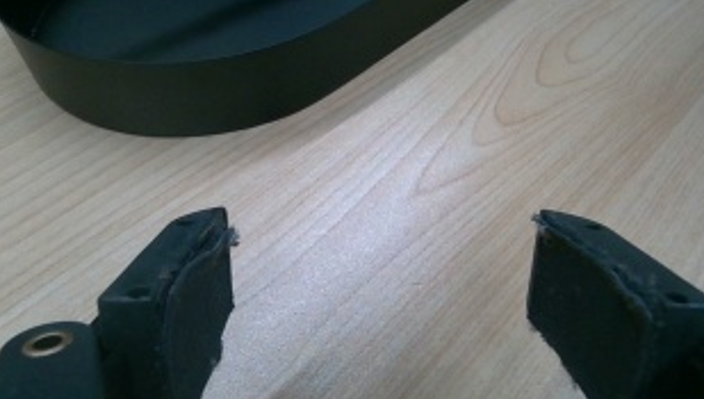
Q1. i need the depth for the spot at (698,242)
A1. About 5.9 in from the camera.

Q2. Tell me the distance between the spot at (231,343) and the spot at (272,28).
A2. Best guess: 5.5 in.

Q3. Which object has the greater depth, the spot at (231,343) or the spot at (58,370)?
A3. It's the spot at (231,343).

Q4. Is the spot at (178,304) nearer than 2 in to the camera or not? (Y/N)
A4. N

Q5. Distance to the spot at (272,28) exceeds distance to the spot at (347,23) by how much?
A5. Looks like 1.6 in.

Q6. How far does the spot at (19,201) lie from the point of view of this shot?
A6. Close to 6.0 in.

